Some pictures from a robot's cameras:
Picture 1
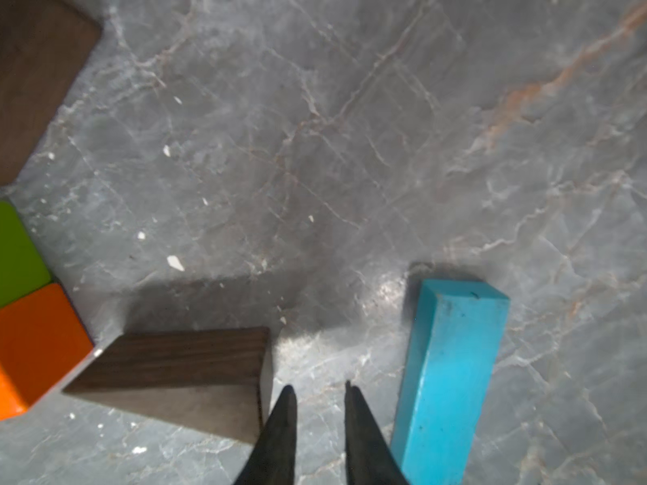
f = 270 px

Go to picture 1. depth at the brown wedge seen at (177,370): 90 mm
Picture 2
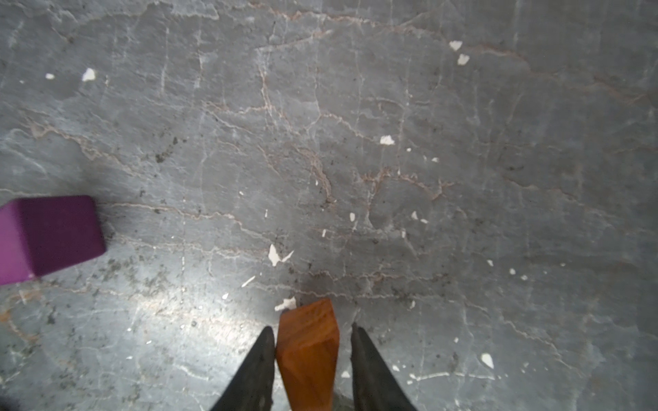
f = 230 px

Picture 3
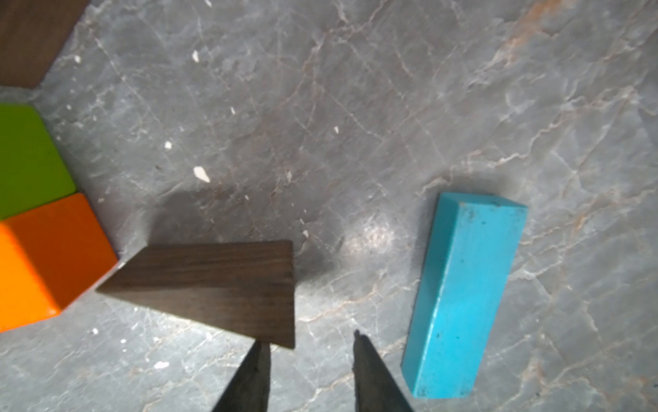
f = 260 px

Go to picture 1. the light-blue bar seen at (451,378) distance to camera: 107 mm
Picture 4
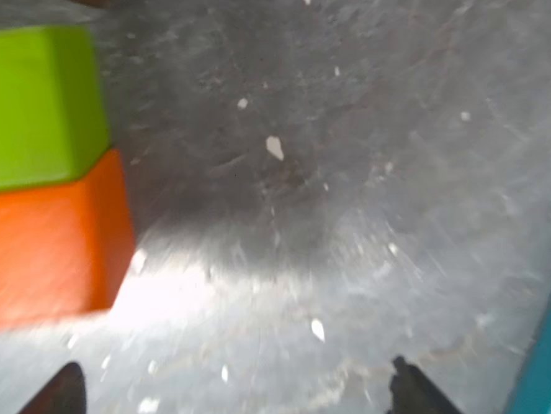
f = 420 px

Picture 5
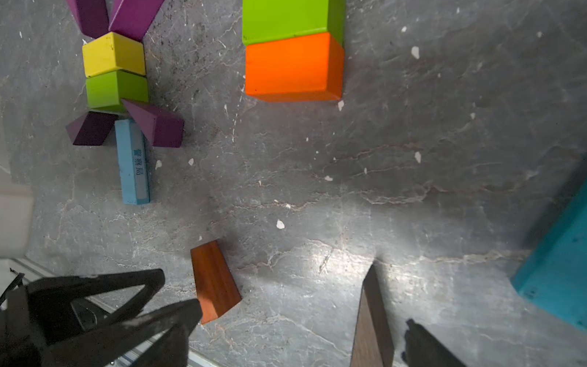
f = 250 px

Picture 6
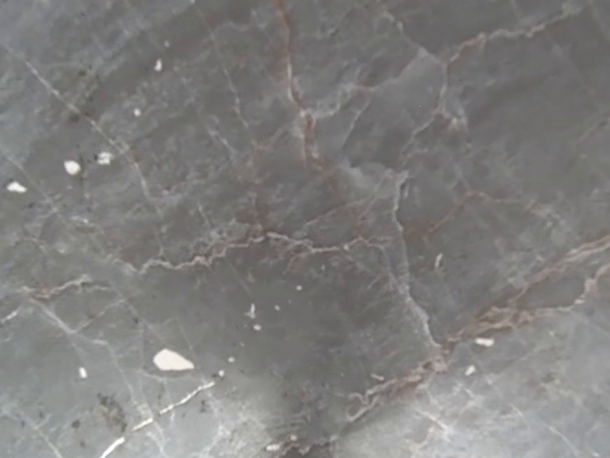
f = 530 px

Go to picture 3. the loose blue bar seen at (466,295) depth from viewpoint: 111 mm
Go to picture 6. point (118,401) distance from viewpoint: 126 mm
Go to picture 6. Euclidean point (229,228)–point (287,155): 20 mm
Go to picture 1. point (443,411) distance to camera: 111 mm
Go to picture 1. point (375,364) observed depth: 121 mm
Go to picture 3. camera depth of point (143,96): 86 mm
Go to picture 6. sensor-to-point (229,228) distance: 123 mm
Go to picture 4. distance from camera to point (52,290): 96 mm
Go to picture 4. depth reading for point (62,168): 87 mm
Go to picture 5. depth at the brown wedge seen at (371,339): 141 mm
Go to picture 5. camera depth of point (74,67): 341 mm
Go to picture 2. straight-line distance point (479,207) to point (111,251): 179 mm
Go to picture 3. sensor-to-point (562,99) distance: 109 mm
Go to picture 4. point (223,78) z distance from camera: 112 mm
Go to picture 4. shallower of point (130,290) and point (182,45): point (182,45)
